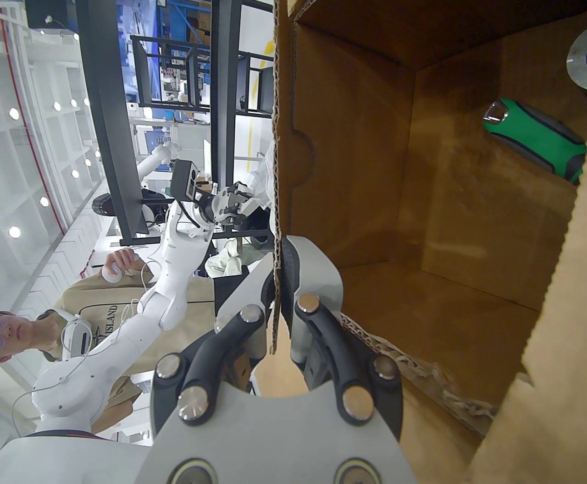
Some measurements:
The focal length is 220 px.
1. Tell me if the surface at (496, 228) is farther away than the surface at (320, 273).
yep
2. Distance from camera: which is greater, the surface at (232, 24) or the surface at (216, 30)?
the surface at (216, 30)
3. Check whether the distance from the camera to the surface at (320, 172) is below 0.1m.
nope
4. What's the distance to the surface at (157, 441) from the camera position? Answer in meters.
approximately 0.049m
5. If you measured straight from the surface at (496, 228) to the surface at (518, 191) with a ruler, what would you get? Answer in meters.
approximately 0.033m
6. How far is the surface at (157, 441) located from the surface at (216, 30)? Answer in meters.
approximately 1.047m
